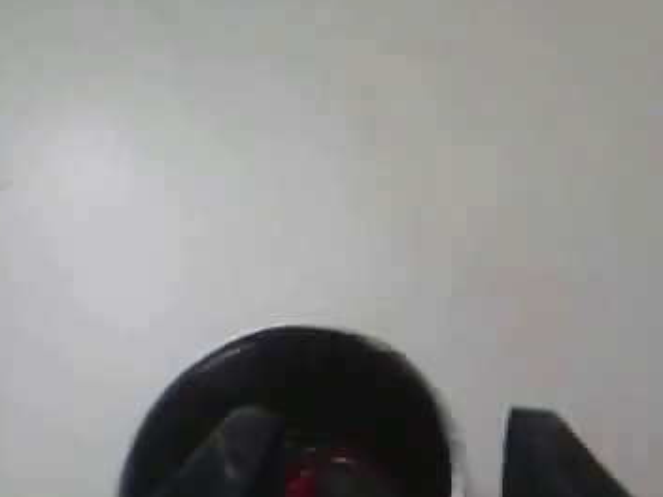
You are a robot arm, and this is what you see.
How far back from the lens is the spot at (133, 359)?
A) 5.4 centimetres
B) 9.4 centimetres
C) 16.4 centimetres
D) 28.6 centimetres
D
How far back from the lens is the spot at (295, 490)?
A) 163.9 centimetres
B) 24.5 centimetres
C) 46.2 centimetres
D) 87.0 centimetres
B
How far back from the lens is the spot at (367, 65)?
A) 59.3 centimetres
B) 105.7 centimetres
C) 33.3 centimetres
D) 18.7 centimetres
C
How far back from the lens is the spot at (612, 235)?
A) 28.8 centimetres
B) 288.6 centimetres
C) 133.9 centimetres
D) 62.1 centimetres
A
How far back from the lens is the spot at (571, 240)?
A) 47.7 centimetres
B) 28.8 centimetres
B
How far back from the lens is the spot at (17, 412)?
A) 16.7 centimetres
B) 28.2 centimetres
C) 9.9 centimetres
B
